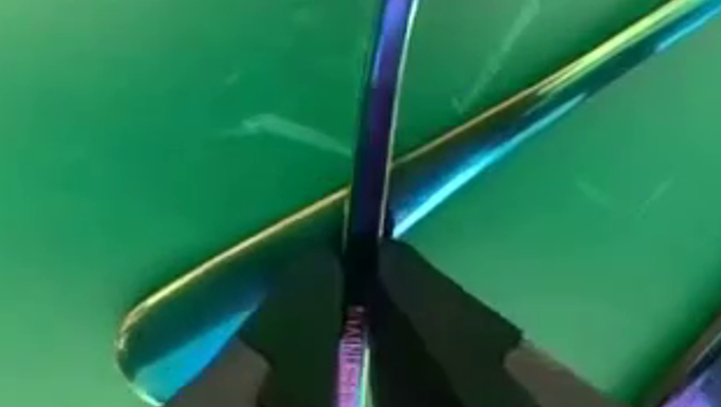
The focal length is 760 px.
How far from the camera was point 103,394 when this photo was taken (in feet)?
0.380

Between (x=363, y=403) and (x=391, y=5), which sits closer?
(x=391, y=5)

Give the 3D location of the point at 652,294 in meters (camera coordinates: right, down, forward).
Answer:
(0.044, 0.014, 0.122)

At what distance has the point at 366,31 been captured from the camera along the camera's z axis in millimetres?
101

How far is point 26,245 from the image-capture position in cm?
10.5

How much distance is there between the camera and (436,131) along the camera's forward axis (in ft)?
0.353

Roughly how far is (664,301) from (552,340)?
0.71 inches

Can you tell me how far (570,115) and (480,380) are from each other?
0.053 meters

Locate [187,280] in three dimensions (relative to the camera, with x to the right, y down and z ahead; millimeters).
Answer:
(-26, 11, 110)

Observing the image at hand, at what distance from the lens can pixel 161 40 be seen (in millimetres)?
97

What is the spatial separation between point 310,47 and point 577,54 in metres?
0.037

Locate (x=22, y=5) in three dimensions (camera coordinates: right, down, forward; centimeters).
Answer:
(-4.4, -2.6, 9.3)

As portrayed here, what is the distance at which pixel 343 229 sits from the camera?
0.109 m

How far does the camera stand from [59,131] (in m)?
0.100

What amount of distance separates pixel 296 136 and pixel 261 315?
0.033 meters

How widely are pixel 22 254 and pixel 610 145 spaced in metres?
0.086

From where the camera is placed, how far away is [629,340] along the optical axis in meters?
0.125

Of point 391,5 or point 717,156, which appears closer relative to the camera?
point 391,5

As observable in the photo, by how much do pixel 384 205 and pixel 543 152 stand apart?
0.024 m

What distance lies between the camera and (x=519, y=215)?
0.114 meters
